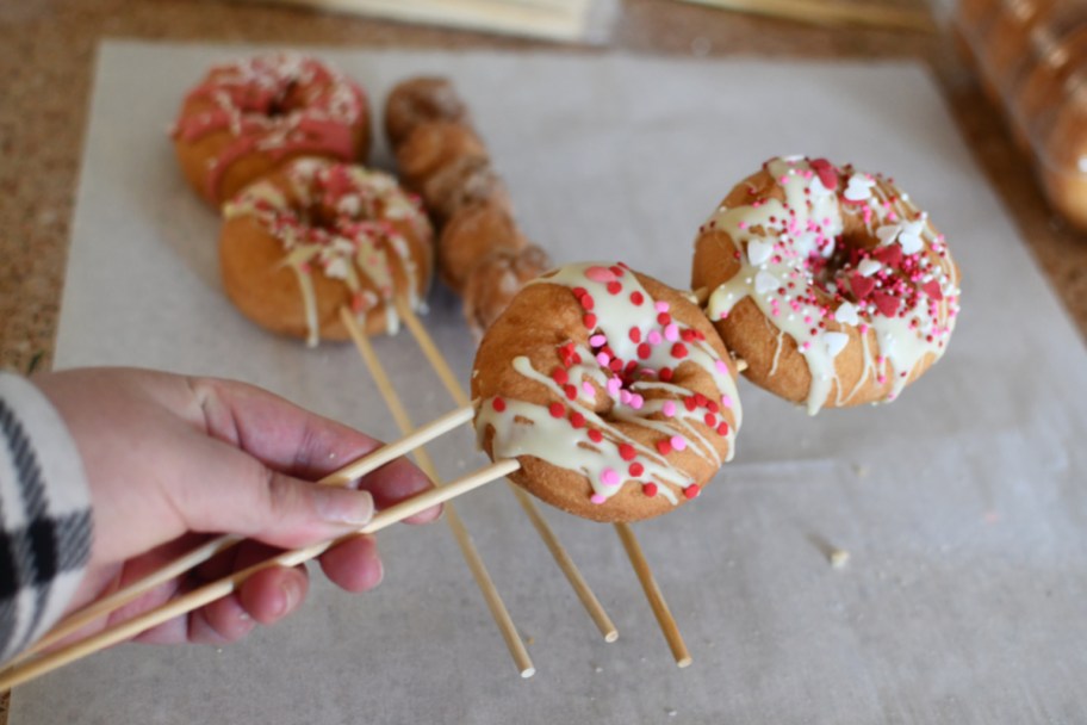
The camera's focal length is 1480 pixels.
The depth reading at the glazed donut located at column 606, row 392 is forty-five centimetres.
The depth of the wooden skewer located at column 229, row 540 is forty-four centimetres.
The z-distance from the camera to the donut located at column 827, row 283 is fifty centimetres.
